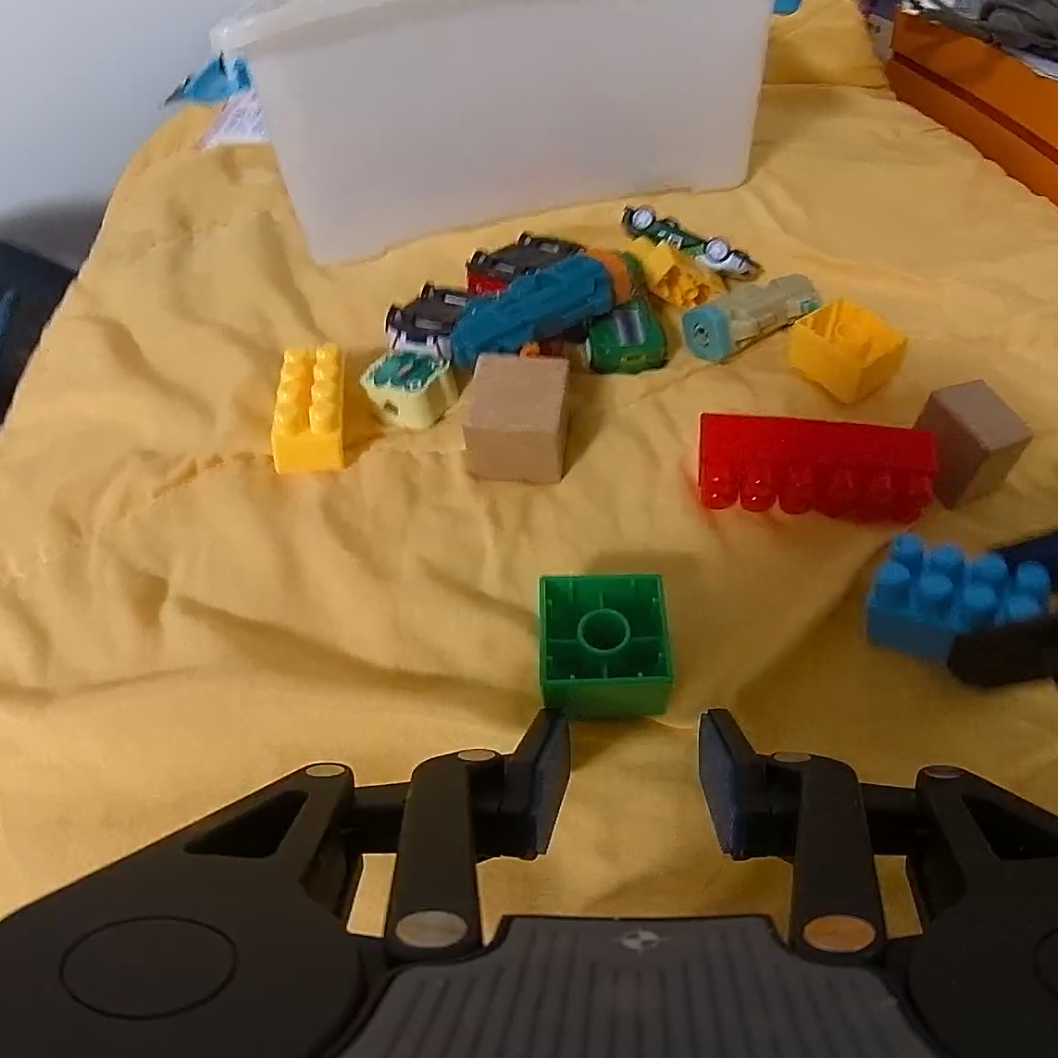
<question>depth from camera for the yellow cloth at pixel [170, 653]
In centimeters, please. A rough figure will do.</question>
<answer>Approximately 17 centimeters.</answer>
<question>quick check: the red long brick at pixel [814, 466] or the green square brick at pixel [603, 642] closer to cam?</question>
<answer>The green square brick is closer.</answer>
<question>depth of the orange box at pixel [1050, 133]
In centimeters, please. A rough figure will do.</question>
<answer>Roughly 32 centimeters from the viewpoint.</answer>
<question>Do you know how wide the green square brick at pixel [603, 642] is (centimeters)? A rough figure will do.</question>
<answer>It measures about 3 centimeters.</answer>
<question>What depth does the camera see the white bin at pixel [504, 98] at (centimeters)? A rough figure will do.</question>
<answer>About 25 centimeters from the camera.</answer>
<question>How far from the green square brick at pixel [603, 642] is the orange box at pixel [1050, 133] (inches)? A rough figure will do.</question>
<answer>Best guess: 17 inches.</answer>
